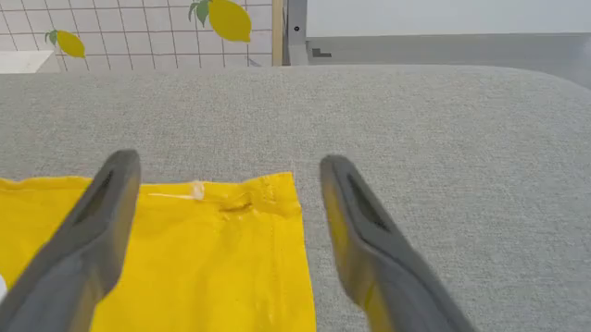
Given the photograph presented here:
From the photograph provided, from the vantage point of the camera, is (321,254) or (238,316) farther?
(321,254)

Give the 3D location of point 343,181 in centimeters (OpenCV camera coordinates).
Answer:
(1.0, 0.3, 10.3)

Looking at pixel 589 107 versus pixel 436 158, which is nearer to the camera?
pixel 436 158

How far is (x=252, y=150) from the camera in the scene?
0.300 metres

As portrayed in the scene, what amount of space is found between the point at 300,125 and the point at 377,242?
0.241 meters

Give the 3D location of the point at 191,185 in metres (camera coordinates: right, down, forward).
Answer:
(-0.059, 0.012, 0.259)

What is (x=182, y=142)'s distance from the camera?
30.2 centimetres

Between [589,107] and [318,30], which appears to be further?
[318,30]

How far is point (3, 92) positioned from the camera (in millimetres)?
348

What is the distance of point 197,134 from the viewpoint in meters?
0.310

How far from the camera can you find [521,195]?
286 millimetres

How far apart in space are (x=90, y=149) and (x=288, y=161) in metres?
0.132

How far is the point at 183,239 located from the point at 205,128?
0.103 m

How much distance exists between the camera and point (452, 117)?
1.131ft

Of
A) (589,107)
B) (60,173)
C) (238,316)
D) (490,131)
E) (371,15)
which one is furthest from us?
(371,15)

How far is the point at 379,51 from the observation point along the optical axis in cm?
107.2

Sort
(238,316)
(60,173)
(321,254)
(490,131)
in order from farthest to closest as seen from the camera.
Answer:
(490,131) > (60,173) > (321,254) > (238,316)

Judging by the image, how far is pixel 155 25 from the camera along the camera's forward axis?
827 millimetres

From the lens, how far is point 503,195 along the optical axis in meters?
0.285

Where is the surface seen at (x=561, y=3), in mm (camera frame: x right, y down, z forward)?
(543, -337, 1012)

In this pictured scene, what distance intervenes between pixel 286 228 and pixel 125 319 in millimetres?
91
